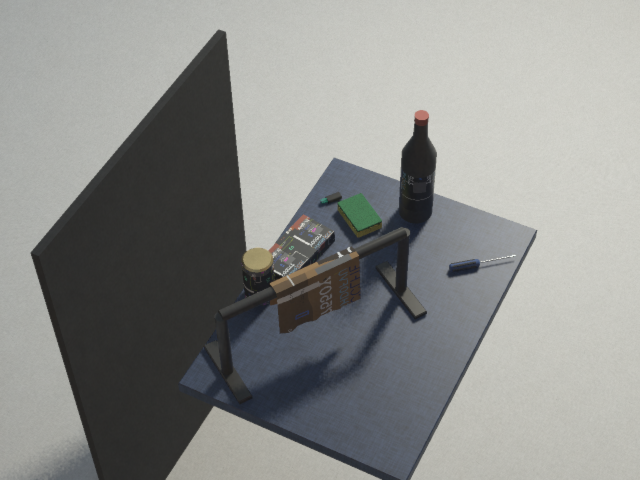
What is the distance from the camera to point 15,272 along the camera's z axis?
3.956 metres

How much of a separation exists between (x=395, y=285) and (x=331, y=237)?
0.190m

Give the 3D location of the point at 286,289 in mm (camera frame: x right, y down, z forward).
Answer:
(-65, 96, 2448)

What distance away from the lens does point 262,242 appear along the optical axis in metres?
4.019

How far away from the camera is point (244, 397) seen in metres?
2.520

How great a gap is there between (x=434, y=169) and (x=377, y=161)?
1.529 m

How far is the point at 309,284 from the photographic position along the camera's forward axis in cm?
247.5

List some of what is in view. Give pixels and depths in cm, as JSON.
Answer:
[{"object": "screwdriver", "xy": [469, 264], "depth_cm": 272.2}, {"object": "box", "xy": [300, 246], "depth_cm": 273.8}]

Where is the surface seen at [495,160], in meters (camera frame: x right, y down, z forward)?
(0.589, -0.267, 4.234)

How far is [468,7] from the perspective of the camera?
4.742 meters

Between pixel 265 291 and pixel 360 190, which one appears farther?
pixel 360 190

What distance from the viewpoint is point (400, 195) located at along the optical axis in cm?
279.0

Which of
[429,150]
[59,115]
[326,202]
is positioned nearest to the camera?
[429,150]

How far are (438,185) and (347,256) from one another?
1.717 m

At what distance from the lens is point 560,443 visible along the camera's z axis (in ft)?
11.591

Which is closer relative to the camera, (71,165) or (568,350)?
(568,350)

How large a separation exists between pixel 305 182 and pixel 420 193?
146.5 cm

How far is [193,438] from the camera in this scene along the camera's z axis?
3561 millimetres
